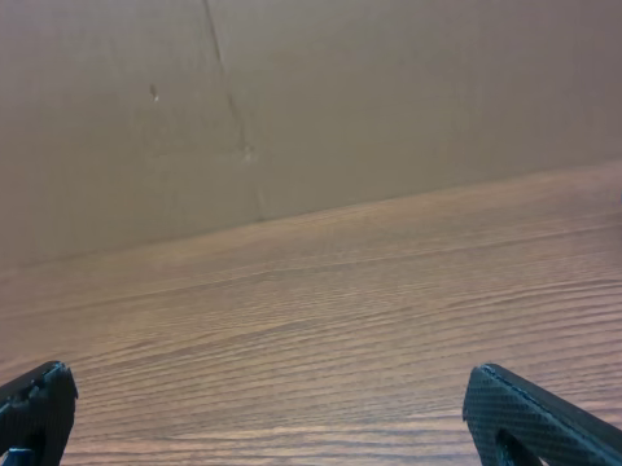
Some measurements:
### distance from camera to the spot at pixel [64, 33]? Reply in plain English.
From where the picture was taken, the spot at pixel [64, 33] is about 0.510 m away.

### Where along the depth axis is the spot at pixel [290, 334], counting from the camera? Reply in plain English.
From the lens, the spot at pixel [290, 334] is about 0.399 m away.

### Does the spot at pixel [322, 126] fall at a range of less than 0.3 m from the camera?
No

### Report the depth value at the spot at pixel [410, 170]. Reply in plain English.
The distance from the camera to the spot at pixel [410, 170] is 0.606 m.

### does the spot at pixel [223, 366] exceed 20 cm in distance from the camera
Yes

